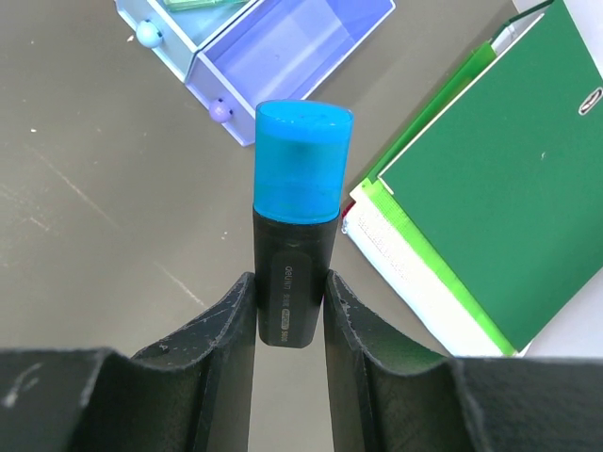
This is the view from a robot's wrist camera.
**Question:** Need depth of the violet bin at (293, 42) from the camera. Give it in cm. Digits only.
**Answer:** 35.4

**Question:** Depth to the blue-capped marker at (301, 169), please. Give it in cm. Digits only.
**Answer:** 10.2

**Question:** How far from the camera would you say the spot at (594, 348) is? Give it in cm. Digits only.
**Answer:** 44.4

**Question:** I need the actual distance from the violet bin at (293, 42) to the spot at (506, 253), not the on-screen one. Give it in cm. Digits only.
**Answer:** 34.0

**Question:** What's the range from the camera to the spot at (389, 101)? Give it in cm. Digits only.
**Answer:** 40.2

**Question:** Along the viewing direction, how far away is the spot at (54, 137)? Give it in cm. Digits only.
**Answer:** 28.8

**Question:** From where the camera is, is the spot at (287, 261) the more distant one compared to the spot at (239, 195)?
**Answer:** No

